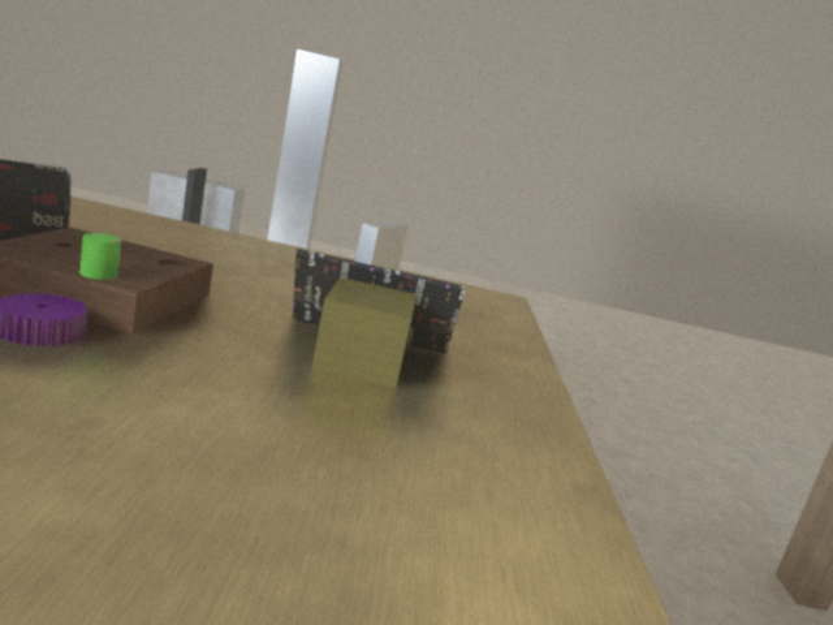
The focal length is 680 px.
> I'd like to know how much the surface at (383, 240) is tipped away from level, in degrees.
89°.
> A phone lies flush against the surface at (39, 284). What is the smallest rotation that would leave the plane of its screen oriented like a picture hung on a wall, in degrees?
0°.
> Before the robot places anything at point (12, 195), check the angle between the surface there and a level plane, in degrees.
69°.
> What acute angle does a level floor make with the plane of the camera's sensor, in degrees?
74°.
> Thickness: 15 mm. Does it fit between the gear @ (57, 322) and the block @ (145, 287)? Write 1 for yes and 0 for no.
0
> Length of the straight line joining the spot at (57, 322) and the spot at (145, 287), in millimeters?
72 mm.
